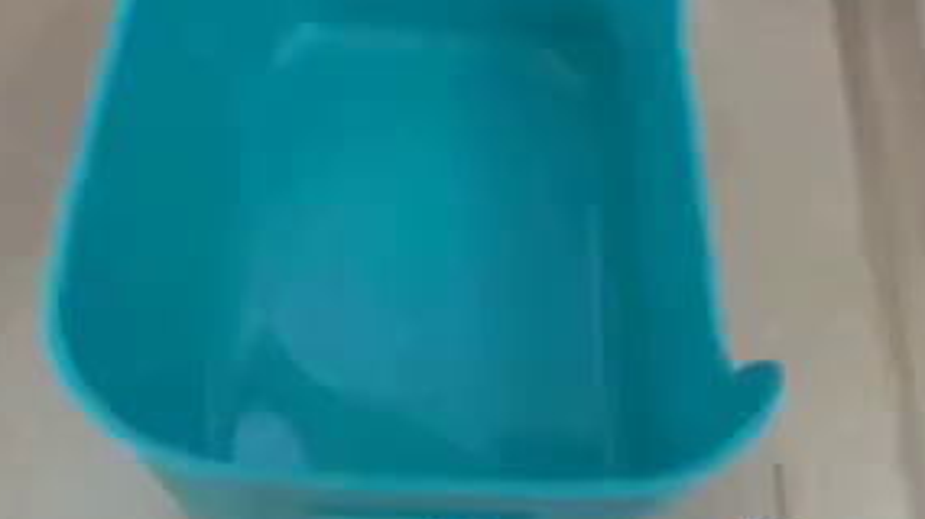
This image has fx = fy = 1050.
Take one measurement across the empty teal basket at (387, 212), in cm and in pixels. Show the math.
True size ~ 11.3 cm
Opposite edges: (69, 183), (705, 183)
Apparent size = 705 - 69 = 636 px
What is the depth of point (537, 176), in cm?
24.5
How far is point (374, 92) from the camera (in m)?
0.252
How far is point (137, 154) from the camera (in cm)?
17.9
